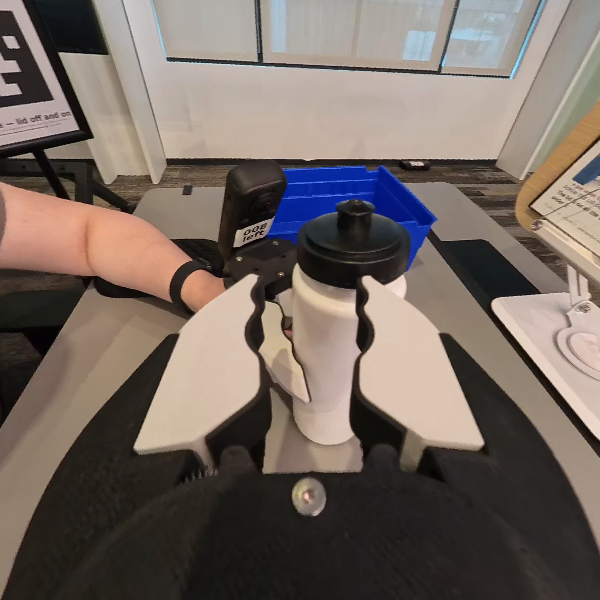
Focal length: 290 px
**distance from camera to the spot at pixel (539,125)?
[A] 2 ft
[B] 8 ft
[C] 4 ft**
B

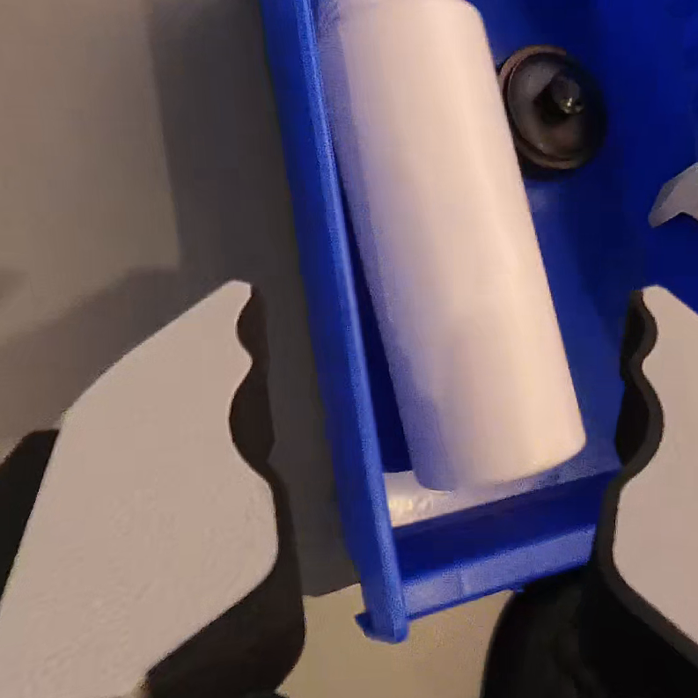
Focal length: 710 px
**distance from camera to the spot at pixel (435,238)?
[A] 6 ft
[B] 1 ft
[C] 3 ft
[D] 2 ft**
B

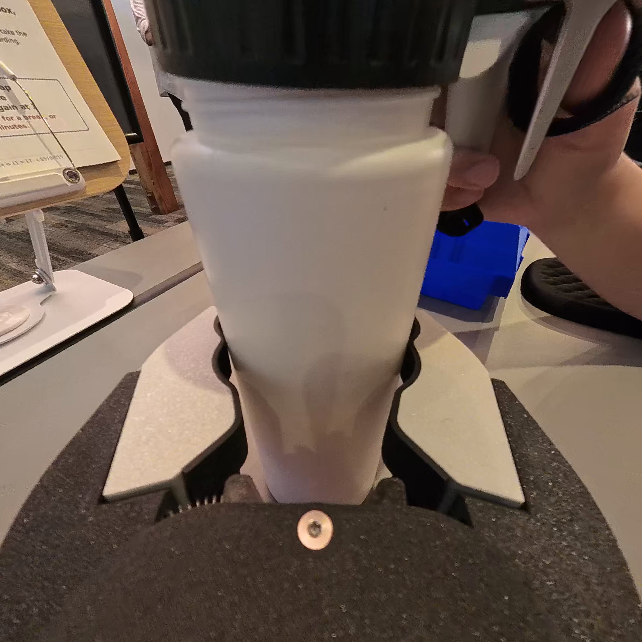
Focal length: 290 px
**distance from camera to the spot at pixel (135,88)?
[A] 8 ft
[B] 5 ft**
A

